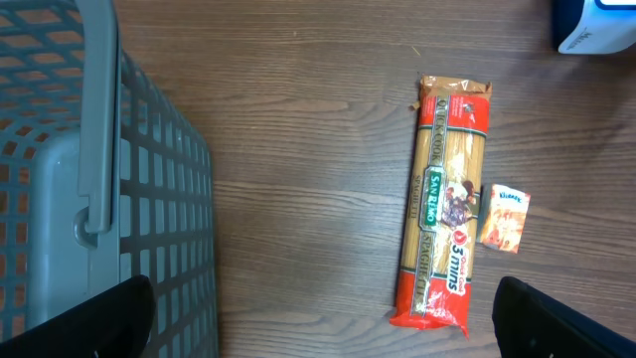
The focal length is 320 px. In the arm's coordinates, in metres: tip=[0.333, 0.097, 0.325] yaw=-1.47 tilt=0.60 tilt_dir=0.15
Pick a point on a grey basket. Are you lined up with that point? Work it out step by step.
Grey basket: at (106, 165)
Spot straight below the gripper: (327, 241)
Error right in the picture ≈ -0.112 m
Error up in the picture ≈ 0.049 m
Picture right, in the arm's axes = (cos(yaw), sin(yaw)) = (cos(-1.47), sin(-1.47)) = (0.101, -0.995)
Picture up, in the arm's axes = (-sin(yaw), cos(yaw)) = (0.995, 0.101)
Move = error right × picture right + error up × picture up = -0.112 × (0.101, -0.995) + 0.049 × (0.995, 0.101) = (0.037, 0.116) m
New position = tip + move = (0.333, 0.097) + (0.037, 0.116) = (0.370, 0.213) m
Length of the move = √(0.037² + 0.116²) = 0.122 m
Lined up (within 0.02 m)? 0.122 ≥ 0.02, so no
